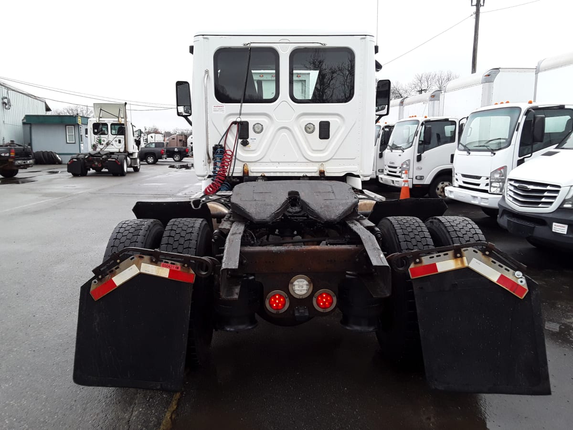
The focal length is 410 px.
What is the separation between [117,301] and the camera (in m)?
2.41

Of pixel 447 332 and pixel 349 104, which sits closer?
pixel 447 332

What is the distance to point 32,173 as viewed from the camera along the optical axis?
77.2 ft

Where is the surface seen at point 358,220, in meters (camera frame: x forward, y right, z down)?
(3.19, 0.55, 0.04)

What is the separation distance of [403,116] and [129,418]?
14.9 m

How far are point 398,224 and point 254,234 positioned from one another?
1117 millimetres

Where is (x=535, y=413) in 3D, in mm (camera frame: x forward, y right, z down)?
(2721, 1637, 1302)

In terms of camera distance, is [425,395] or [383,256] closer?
[383,256]

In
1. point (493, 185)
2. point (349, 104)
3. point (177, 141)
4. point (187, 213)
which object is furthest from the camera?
point (177, 141)

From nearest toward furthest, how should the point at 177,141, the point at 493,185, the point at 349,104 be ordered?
the point at 349,104 < the point at 493,185 < the point at 177,141

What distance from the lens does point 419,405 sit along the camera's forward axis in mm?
2785

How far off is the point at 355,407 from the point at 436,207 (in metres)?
1.90

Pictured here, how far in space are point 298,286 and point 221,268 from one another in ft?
1.75

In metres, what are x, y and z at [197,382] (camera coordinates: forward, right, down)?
(3.06, -0.65, 1.24)

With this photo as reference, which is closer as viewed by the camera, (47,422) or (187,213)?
(47,422)

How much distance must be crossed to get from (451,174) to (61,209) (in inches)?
420

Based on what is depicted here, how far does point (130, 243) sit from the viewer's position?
9.50 feet

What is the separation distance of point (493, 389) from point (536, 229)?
412 cm

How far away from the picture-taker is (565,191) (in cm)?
546

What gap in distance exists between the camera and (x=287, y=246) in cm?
282

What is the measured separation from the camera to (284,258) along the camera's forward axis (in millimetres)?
2545

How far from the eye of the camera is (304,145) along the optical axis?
4.94m

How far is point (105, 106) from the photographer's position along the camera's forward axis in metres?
24.8
